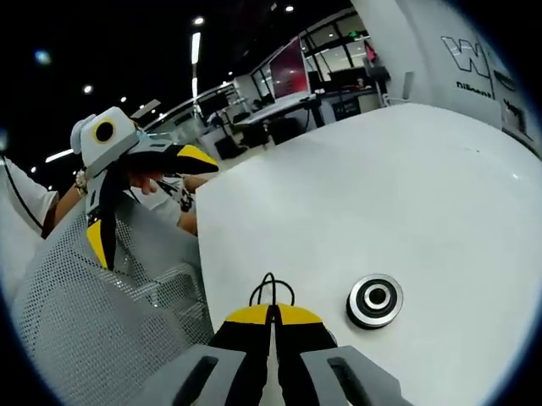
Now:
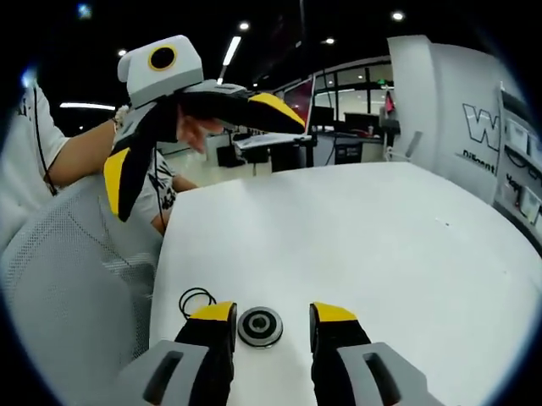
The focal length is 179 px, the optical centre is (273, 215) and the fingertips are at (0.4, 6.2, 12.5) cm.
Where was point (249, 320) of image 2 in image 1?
[364, 294]
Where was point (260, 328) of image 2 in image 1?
[378, 303]
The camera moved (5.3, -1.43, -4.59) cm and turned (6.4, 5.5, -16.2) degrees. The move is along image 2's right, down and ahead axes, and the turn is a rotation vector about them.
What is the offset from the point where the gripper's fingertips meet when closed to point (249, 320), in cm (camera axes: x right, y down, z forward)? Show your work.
In image 1: (364, 294)
Lens distortion: too large to triangulate
Depth ≈ 14.5 cm
Right of the camera ≈ -2.2 cm
Down from the camera ≈ 9.9 cm
Offset = (right, down, depth) - fingertips = (-2.2, 9.9, 14.5) - (0.4, 6.2, 12.5) = (-2.6, 3.7, 2.0) cm
If I closed now, would that point be between the fingertips? no
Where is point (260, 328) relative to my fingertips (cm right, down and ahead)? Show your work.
In image 1: (378, 303)
Lens distortion: too large to triangulate
Depth ≈ 13.9 cm
Right of the camera ≈ -1.2 cm
Down from the camera ≈ 10.3 cm
Offset = (right, down, depth) - fingertips = (-1.2, 10.3, 13.9) - (0.4, 6.2, 12.5) = (-1.6, 4.1, 1.4) cm
If I closed now, would that point be between the fingertips? no
